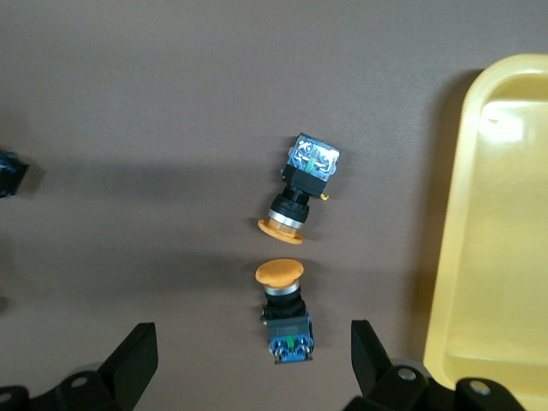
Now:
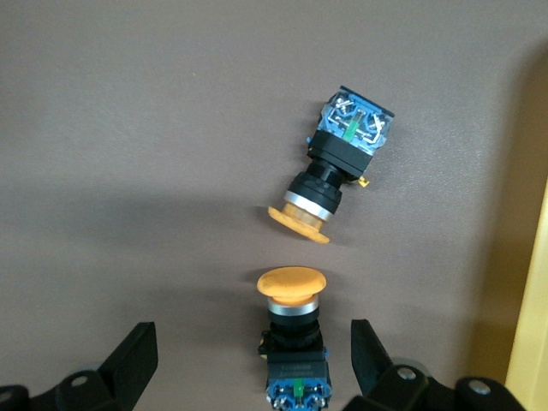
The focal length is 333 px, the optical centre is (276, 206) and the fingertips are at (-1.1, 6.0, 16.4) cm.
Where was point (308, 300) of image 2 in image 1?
[292, 283]
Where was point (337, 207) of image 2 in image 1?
[307, 216]
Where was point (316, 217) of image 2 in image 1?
[291, 227]
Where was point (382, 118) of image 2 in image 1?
[332, 153]
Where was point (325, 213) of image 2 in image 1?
[298, 224]
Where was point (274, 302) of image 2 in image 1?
[268, 286]
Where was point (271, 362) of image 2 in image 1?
[270, 327]
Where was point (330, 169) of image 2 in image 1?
[298, 192]
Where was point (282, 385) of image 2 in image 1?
[279, 341]
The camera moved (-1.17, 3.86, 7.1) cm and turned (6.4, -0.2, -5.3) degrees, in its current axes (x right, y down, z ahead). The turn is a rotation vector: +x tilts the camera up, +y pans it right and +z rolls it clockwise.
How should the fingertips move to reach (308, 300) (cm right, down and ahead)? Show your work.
Same point in image 1: (292, 283)
Lens distortion: small
Corrected for the turn = (292, 283) rotated by (-6.4, 0.2, 5.3) degrees = (285, 325)
Parallax in y = 325 - 300 = 25 px
Pixels from centre = 325 - 206 = 119 px
Depth = (focal length * move down - pixels from centre * move ahead) / parallax = (333 * 3.86 - 119 * 7.1) / 25 = (1285.38 - 844.9) / 25 = 440.48 / 25 = 17.6 cm
Right of the camera = (x - centre x) * depth / focal length = (308 - 276) * 17.6 / 333 = 1.7 cm
Down from the camera = (y - centre y) * depth / focal length = (300 - 206) * 17.6 / 333 = 5.0 cm
Offset = (right, down, depth) - fingertips = (1.7, 5.0, 17.6) - (-1.1, 6.0, 16.4) = (2.8, -1.0, 1.2) cm
Between the fingers? maybe
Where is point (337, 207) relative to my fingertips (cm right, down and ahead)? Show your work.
Same point in image 1: (307, 216)
Lens distortion: small
Corrected for the turn = (307, 216) rotated by (-6.4, 0.2, 5.3) degrees = (306, 256)
Parallax in y = 256 - 207 = 49 px
Pixels from centre = 256 - 206 = 50 px
Depth = (focal length * move down - pixels from centre * move ahead) / parallax = (333 * 3.86 - 50 * 7.1) / 49 = (1285.38 - 355) / 49 = 930.38 / 49 = 19.0 cm
Right of the camera = (x - centre x) * depth / focal length = (337 - 276) * 19.0 / 333 = 3.5 cm
Down from the camera = (y - centre y) * depth / focal length = (207 - 206) * 19.0 / 333 = 0.1 cm
Offset = (right, down, depth) - fingertips = (3.5, 0.1, 19.0) - (-1.1, 6.0, 16.4) = (4.6, -5.9, 2.6) cm
Between the fingers? no
